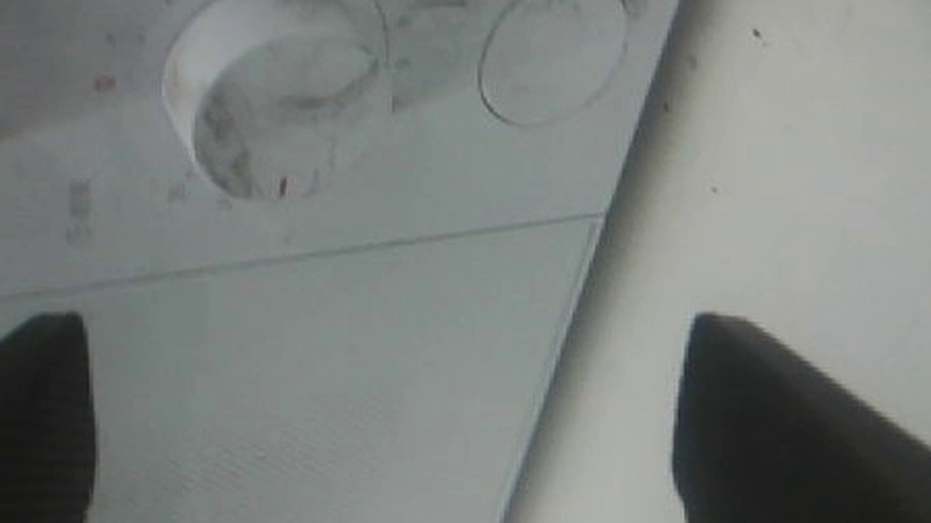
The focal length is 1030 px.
On the wrist cam picture, the round button @ [554, 48] is away from where the fingers aim, vertically, by 0.01 metres up.
The left/right displacement of the round button @ [554, 48] relative to the tool tip is 0.04 metres right.
The round button @ [554, 48] lies ahead of the gripper tips, along the gripper axis, by 0.10 metres.
